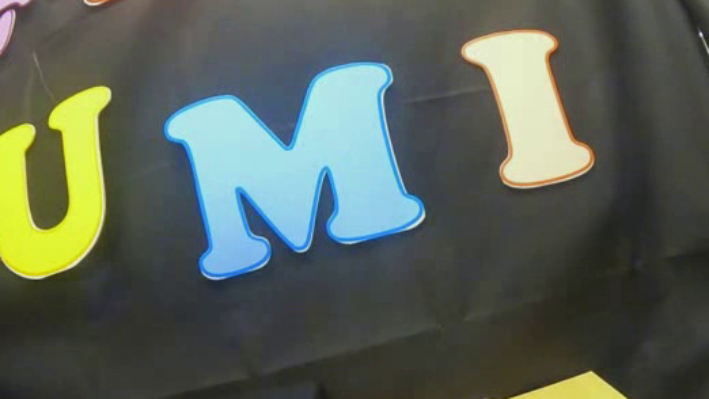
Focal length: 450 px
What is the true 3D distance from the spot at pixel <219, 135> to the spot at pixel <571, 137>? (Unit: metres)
Looks like 0.540 metres.
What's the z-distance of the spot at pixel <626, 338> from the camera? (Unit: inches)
It's about 24.3 inches away.
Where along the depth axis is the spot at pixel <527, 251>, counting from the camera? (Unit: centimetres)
That's 62.3 centimetres.
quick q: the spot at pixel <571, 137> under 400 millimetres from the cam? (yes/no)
No
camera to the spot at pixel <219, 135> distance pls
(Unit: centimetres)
Looks like 62.9 centimetres.
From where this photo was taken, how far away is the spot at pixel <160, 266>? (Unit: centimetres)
Roughly 62.6 centimetres from the viewpoint.
